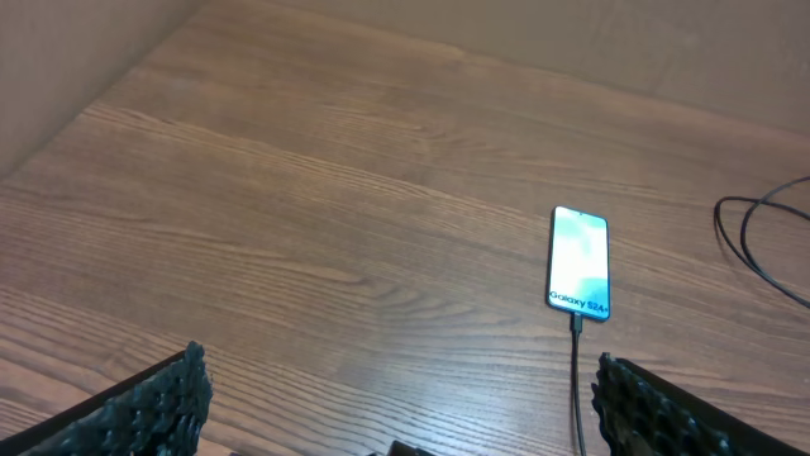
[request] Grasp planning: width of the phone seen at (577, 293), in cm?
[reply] My estimate is 7.8 centimeters.
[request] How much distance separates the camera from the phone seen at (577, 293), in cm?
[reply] It's 49.7 centimeters away.
